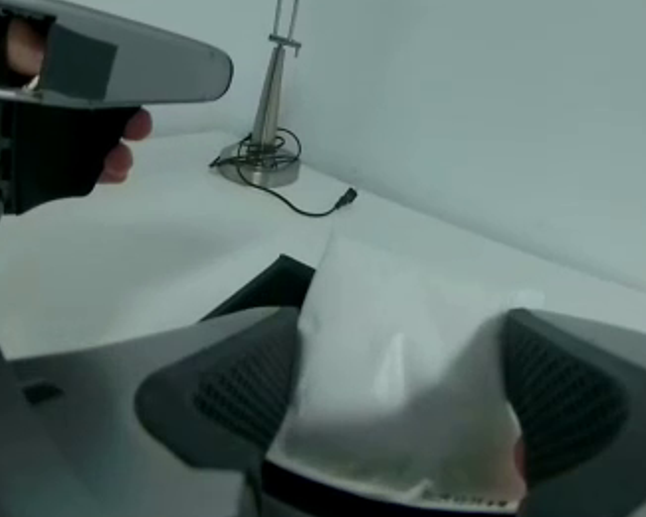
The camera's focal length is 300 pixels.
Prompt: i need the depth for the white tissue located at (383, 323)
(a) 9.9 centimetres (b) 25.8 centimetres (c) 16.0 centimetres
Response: (a) 9.9 centimetres

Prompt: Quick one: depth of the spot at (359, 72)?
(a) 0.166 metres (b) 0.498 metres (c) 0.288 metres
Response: (b) 0.498 metres

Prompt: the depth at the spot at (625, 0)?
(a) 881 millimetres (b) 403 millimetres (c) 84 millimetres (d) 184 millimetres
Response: (d) 184 millimetres

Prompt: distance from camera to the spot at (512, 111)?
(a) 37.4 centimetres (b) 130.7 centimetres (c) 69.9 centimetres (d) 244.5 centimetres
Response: (a) 37.4 centimetres

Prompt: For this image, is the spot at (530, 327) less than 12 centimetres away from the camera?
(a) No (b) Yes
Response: (b) Yes

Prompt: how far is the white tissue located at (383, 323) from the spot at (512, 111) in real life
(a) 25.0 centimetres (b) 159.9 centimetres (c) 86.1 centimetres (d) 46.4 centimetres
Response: (d) 46.4 centimetres

